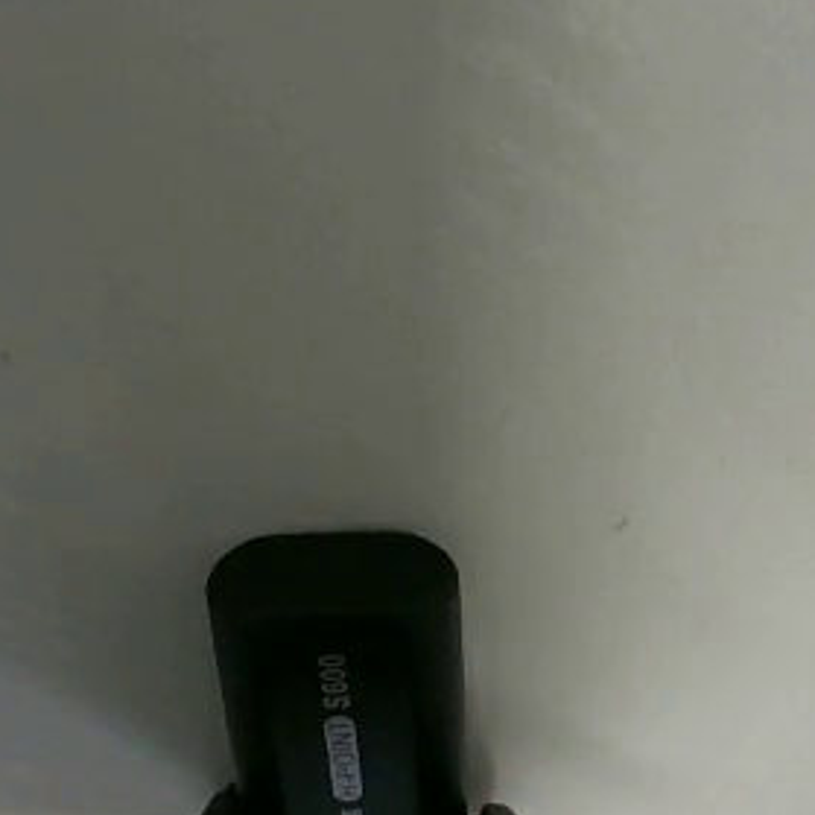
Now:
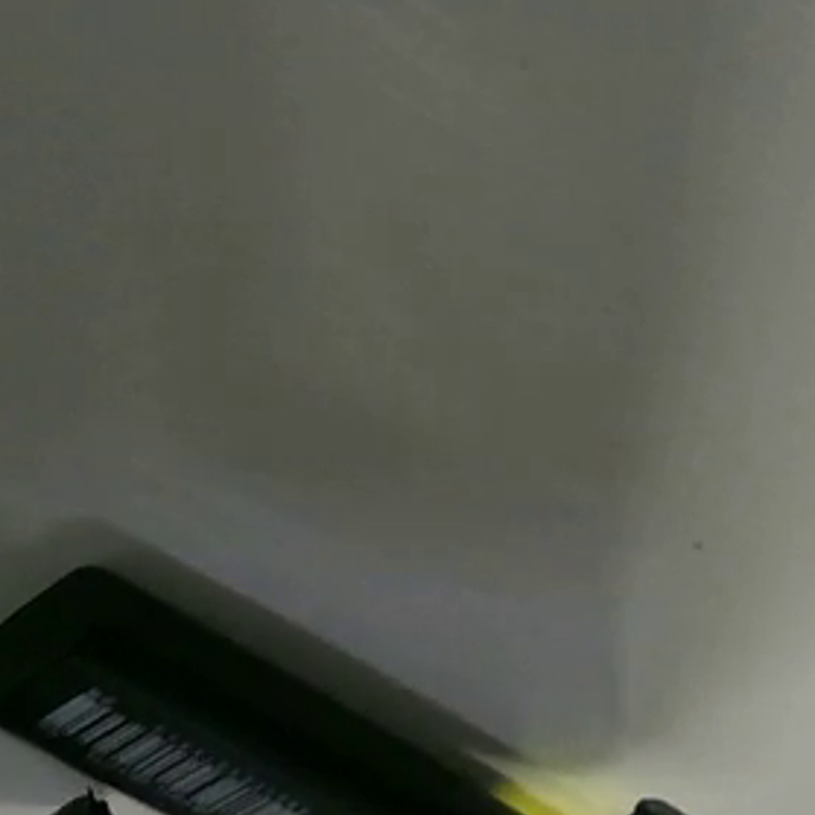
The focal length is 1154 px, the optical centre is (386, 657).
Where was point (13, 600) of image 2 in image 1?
out of view
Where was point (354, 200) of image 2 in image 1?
[162, 770]
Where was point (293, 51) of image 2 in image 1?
[114, 715]
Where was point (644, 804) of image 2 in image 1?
on the gripper
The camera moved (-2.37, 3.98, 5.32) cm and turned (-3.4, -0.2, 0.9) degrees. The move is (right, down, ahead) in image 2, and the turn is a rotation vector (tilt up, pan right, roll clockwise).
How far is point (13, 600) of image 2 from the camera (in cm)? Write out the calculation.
In image 1: out of view, so can't triangulate
Depth by eye: about 11.8 cm
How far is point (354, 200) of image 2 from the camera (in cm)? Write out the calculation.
In image 1: (162, 770)
Lens distortion: small
With the camera's turn undone = (162, 770) rotated by (3.4, 0.2, -0.9) degrees = (168, 705)
Parallax in y = 705 - 200 = 505 px
Pixels from centre = 705 - 657 = 48 px
Depth = (focal length * move down - pixels from centre * move ahead) / parallax = (1154 * 3.98 - 48 * 5.32) / 505 = (4592.92 - 255.36) / 505 = 4337.56 / 505 = 8.6 cm
